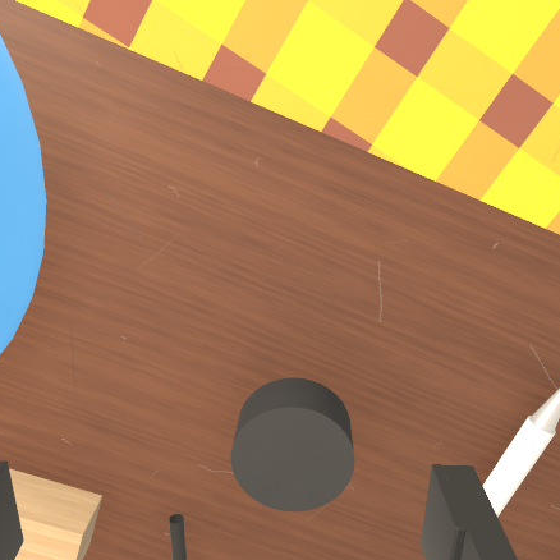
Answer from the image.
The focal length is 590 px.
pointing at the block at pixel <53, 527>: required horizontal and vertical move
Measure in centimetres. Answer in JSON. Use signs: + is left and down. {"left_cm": 8.6, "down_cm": 10.2}
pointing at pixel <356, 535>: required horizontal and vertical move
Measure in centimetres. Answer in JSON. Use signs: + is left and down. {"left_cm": -5.0, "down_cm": 12.5}
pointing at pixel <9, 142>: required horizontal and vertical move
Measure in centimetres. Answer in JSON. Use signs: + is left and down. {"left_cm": 8.3, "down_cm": -5.8}
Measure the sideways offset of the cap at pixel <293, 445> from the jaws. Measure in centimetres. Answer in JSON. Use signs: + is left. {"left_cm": -1.8}
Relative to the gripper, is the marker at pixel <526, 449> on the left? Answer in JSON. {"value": false}
